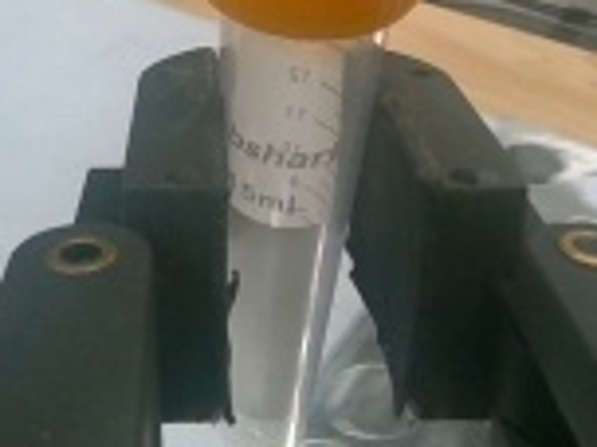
<question>How far does the spot at (324, 378) sit from the spot at (390, 127) in inches?</question>
<answer>4.9</answer>
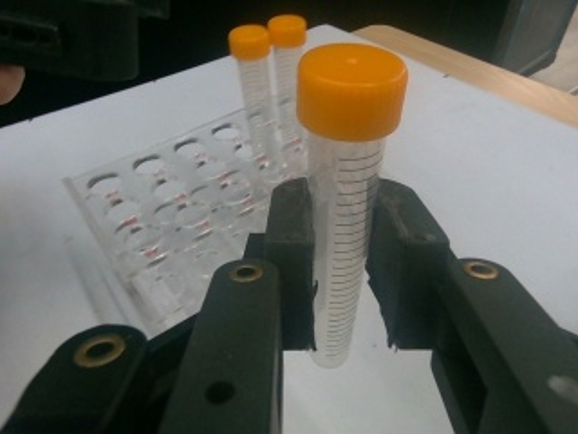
<question>How far does the spot at (398, 248) sit from the orange cap @ (351, 96) in inches?</question>
<answer>1.2</answer>
